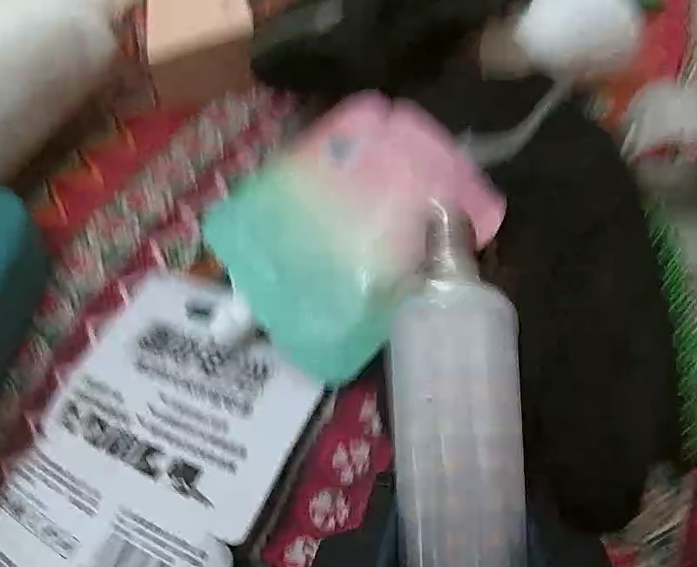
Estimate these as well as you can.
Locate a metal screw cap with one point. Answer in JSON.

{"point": [447, 241]}

